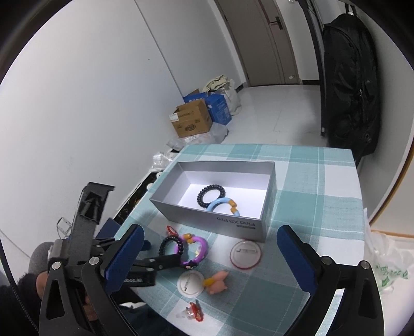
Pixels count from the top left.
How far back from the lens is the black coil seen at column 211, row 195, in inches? Roughly 11.4in.
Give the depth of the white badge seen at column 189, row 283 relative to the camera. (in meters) Looks like 0.181m.
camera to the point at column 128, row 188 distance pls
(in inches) 39.5in, roughly.
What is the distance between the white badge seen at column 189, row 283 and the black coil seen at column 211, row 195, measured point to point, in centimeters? About 15.7cm.
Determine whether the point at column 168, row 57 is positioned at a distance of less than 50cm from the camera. No
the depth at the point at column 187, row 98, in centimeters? The point at column 187, row 98 sits about 126.3cm away.
